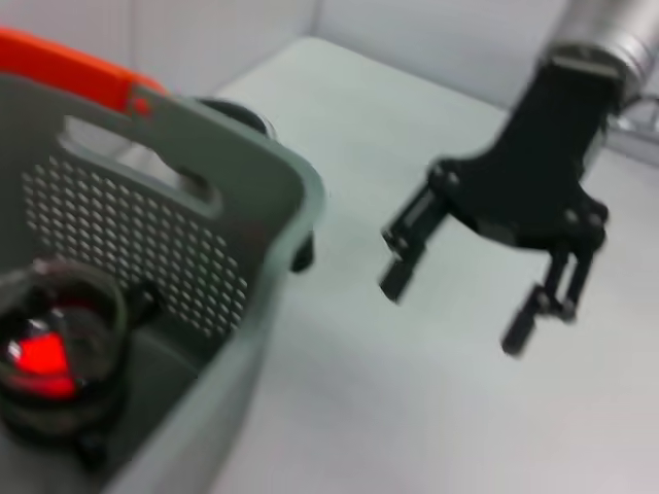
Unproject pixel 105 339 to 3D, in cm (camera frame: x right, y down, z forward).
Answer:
(-12.5, 5.1, 36.3)

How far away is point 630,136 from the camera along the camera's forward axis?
79.0cm

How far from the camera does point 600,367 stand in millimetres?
516

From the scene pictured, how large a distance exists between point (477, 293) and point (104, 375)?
33.1 cm

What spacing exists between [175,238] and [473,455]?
248 mm

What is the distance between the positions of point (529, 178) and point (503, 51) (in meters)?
0.548

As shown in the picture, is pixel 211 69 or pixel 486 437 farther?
pixel 211 69

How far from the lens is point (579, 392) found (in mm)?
492

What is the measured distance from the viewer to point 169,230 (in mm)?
391

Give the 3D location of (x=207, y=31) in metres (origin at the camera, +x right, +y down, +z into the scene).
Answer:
(-0.116, -0.223, 0.637)

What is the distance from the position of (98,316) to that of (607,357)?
15.86 inches

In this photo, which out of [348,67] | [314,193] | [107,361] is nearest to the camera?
[314,193]

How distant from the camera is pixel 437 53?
33.20 inches

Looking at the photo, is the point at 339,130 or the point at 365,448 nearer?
the point at 365,448

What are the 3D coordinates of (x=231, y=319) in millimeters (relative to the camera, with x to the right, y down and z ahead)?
(-59, 44, 401)

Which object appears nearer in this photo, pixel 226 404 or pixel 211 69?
pixel 226 404

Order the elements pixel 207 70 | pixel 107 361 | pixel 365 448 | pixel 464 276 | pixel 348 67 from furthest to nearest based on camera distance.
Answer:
1. pixel 348 67
2. pixel 207 70
3. pixel 464 276
4. pixel 365 448
5. pixel 107 361

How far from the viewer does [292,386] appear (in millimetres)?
447

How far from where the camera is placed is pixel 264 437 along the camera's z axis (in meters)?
0.413

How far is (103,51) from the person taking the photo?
1.682 ft

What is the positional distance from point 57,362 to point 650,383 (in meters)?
0.447

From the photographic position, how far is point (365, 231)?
59.1cm

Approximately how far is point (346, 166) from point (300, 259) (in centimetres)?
20.1
